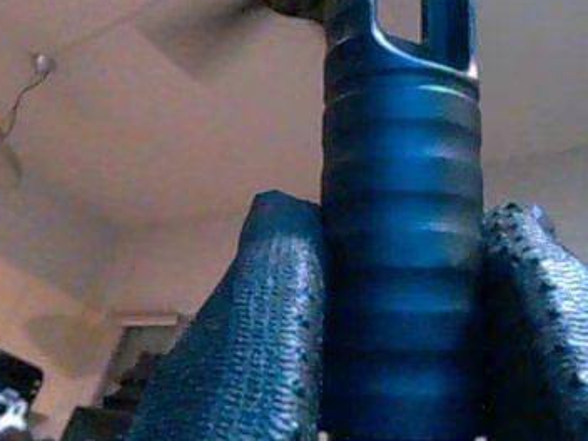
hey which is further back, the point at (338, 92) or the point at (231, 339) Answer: point at (338, 92)
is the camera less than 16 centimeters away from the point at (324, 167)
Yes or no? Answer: Yes
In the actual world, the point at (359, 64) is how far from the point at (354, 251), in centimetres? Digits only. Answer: 2.5
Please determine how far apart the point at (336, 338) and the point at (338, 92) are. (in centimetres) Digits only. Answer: 3.3
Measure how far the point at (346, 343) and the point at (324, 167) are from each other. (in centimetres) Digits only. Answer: 2.5
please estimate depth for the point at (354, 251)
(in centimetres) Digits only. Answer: 8.6
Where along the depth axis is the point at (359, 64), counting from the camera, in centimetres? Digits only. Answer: 8.9
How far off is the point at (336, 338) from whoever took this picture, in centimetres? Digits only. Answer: 8.6
